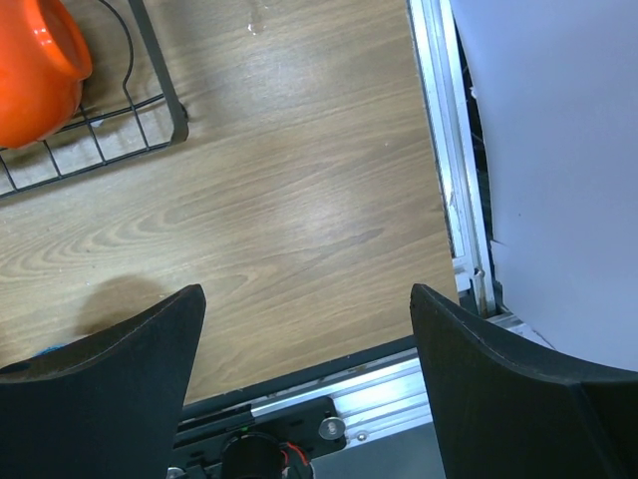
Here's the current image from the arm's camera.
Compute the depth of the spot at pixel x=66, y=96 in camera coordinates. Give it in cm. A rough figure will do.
24 centimeters
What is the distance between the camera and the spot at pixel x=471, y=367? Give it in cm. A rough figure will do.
9 centimeters
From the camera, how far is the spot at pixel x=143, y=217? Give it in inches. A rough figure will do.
13 inches
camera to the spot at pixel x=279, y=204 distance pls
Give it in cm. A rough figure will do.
35 centimeters
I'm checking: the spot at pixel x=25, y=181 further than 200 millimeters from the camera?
yep
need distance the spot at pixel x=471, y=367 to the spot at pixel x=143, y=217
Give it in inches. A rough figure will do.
13 inches
